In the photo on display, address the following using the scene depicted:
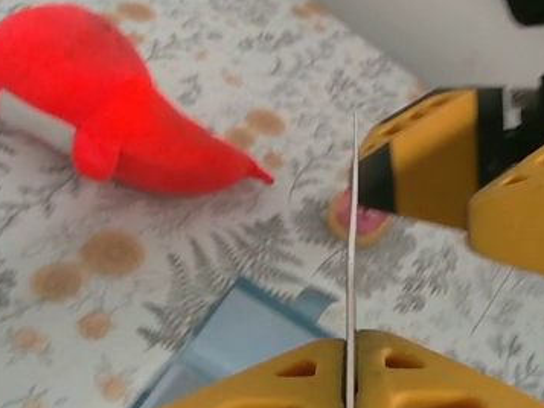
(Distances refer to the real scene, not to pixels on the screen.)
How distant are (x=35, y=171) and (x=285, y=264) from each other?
197 millimetres

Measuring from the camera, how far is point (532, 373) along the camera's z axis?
1.518 feet

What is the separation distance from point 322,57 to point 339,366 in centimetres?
66.1

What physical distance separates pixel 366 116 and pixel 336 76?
7.1 centimetres

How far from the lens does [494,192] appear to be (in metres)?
0.147

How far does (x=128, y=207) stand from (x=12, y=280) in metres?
0.096

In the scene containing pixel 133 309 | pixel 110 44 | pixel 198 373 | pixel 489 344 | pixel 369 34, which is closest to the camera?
pixel 198 373

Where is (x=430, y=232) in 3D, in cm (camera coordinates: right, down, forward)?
(14.6, 2.6, 54.5)

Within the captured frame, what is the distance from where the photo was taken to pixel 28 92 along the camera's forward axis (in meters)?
0.413

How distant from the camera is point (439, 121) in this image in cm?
21.4

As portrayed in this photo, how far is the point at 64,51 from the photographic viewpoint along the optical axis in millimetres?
422

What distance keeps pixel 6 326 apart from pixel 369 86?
1.539 ft

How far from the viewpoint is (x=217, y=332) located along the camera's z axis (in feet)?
1.292

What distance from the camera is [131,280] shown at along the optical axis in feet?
1.375

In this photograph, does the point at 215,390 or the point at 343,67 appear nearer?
the point at 215,390

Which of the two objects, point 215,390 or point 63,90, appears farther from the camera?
point 63,90

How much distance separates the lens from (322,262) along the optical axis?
481 mm

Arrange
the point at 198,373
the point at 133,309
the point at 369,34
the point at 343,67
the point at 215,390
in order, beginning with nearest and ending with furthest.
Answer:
the point at 215,390 < the point at 198,373 < the point at 133,309 < the point at 343,67 < the point at 369,34

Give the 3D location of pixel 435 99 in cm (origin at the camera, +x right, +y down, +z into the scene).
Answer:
(6.3, -4.1, 22.6)

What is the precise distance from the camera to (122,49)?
1.474 ft

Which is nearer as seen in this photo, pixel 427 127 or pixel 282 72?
pixel 427 127

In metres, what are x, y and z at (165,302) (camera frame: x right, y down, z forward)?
(-0.069, 0.064, 0.415)

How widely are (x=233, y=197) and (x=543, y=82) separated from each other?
32.0cm
